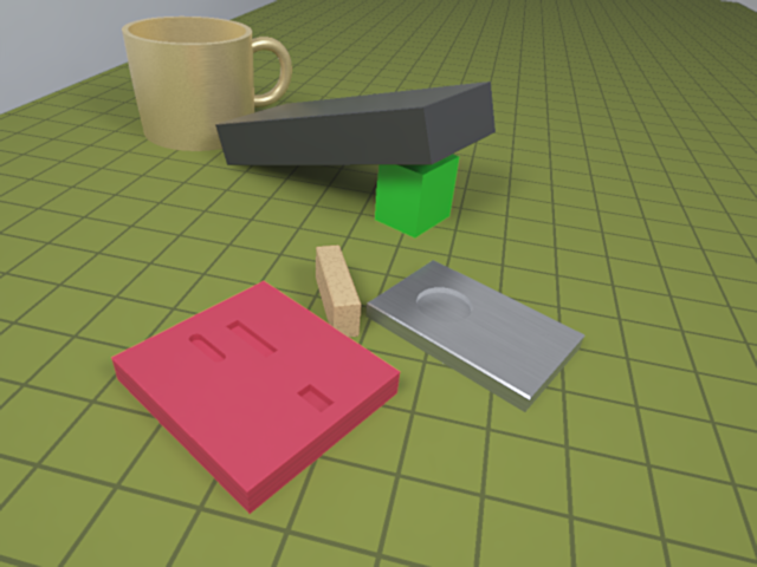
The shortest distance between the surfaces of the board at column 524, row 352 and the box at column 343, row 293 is 0.3 in.
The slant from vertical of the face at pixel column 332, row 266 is 90 deg.
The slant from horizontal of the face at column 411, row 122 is 90 deg.
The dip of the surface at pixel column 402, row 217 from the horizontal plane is 90 deg.
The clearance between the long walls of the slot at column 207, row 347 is 0.2 in.
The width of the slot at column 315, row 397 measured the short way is 0.3 in.
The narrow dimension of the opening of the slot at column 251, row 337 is 0.3 in.
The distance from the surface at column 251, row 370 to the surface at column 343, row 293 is 2.3 in.
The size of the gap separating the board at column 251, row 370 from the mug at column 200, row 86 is 7.9 in.
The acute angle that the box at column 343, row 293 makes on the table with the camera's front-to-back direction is 17 deg.
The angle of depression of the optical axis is 36 deg.
